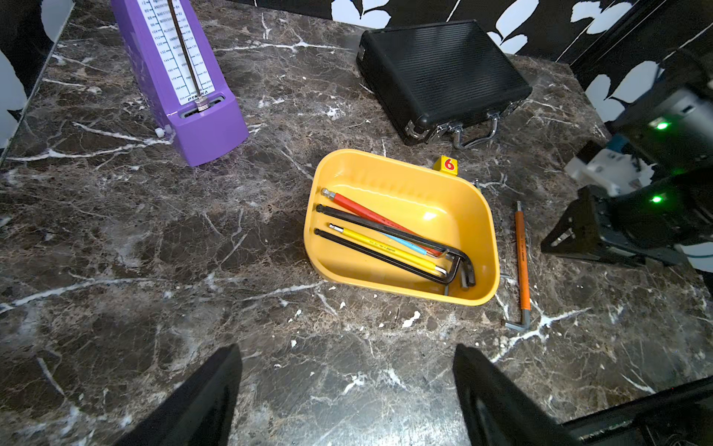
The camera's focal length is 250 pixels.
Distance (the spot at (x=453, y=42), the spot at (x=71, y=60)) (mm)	620
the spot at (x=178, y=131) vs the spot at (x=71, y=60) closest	spot at (x=178, y=131)
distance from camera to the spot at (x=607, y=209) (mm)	263
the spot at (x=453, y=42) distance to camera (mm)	482
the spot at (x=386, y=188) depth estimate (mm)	370
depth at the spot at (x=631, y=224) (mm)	245
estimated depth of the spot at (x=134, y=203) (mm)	300
